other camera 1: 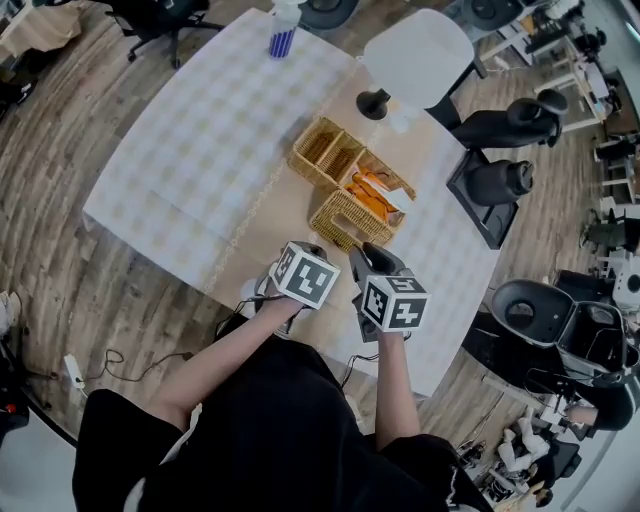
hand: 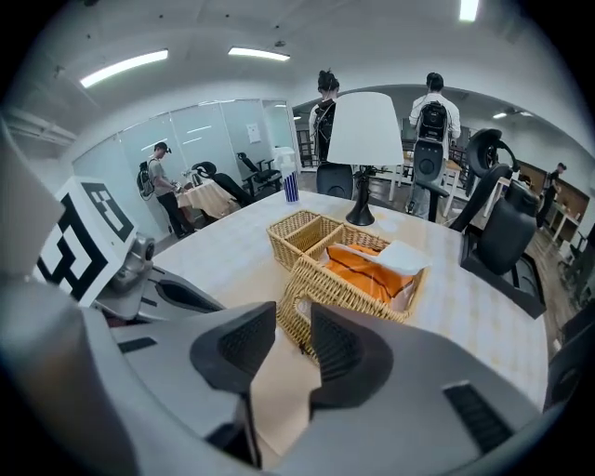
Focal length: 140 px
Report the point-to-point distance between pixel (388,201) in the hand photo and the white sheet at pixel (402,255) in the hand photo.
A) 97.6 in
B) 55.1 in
A)
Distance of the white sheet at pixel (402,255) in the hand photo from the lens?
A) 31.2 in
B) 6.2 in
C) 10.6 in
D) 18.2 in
B)
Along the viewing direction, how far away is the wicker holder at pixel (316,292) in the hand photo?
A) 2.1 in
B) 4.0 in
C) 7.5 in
C)
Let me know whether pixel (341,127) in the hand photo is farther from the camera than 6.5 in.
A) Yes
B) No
A)
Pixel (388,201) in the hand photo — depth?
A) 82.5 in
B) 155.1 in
A)
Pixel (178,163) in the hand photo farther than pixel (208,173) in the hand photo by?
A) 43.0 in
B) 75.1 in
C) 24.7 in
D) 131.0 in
A)
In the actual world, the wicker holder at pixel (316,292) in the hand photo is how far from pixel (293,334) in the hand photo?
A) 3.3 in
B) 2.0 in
A)
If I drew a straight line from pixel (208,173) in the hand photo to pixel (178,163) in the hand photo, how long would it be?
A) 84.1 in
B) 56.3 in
A)
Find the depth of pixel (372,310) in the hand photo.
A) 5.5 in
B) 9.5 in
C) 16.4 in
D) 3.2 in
A)
